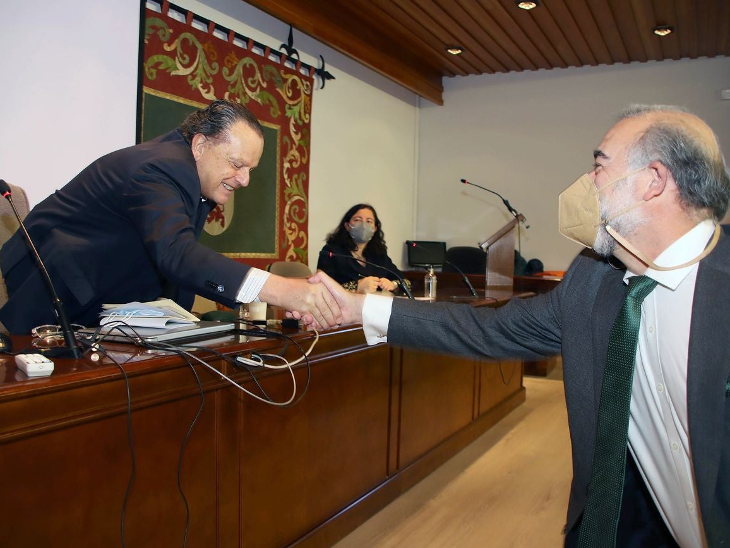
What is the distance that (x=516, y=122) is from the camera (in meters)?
7.44

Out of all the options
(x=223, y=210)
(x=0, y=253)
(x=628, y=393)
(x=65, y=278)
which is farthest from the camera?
(x=223, y=210)

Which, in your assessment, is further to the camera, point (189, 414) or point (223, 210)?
point (223, 210)

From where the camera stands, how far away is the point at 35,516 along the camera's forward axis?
1195mm

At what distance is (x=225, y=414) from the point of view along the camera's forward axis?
1682mm

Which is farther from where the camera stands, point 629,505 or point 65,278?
point 65,278

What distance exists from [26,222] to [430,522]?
74.8 inches

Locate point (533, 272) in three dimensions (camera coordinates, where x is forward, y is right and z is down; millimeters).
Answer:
(6932, 1885, -14)

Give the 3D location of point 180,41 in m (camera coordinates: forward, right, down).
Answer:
(4.19, -1.24, -1.56)

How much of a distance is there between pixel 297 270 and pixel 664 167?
2879 millimetres

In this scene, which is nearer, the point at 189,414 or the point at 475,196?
the point at 189,414

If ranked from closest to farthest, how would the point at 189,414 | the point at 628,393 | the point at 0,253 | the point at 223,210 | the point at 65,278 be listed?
the point at 628,393, the point at 189,414, the point at 65,278, the point at 0,253, the point at 223,210

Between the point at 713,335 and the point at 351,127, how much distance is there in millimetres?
5514

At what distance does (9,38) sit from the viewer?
3297 mm

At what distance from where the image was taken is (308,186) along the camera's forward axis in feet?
18.6

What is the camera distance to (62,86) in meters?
3.59

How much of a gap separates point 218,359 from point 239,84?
3.53m

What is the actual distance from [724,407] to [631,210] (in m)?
0.47

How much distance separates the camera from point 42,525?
3.96 feet

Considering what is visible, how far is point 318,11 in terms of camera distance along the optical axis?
5.20 meters

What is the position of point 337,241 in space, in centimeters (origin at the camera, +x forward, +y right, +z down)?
(456, -20, -24)

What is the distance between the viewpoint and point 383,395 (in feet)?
8.30

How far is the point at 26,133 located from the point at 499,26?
14.0 feet
